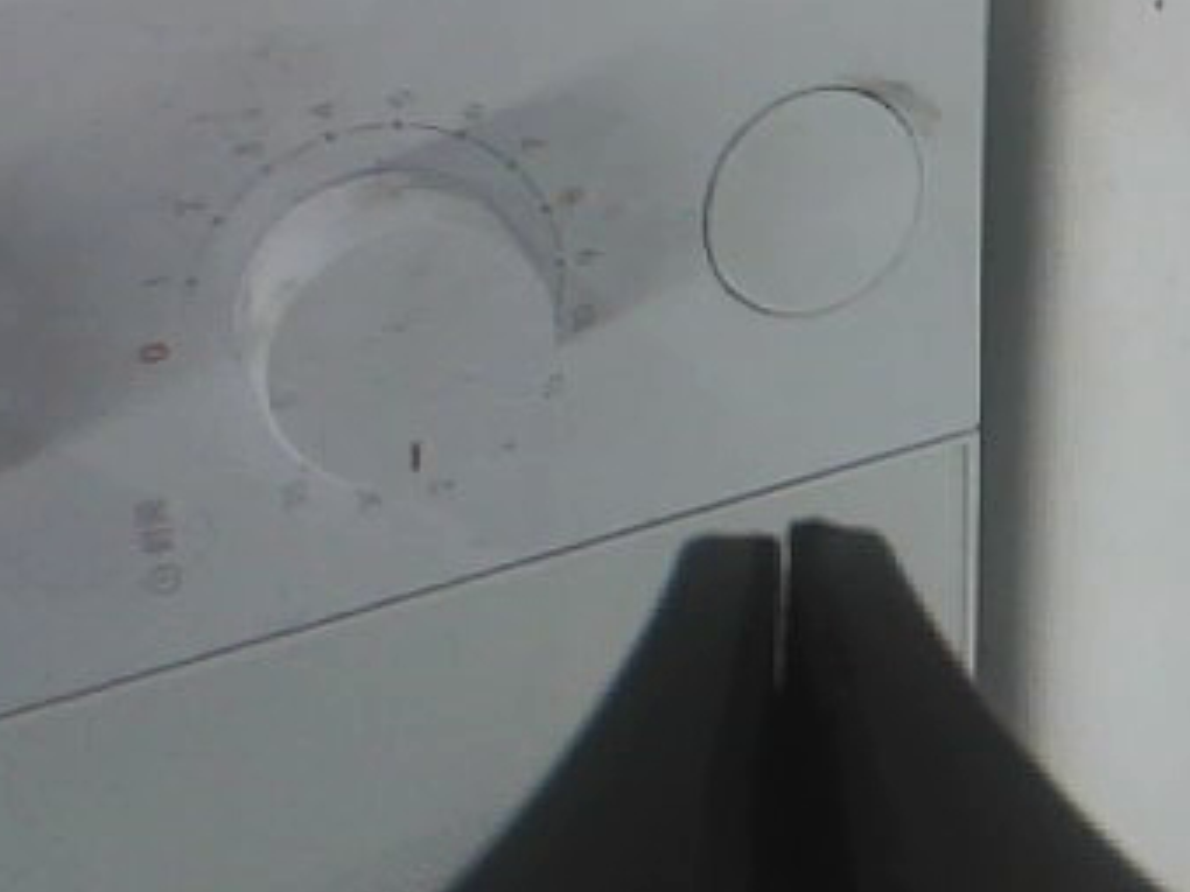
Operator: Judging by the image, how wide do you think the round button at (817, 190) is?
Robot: 34 mm.
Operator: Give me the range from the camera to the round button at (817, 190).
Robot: 250 mm.
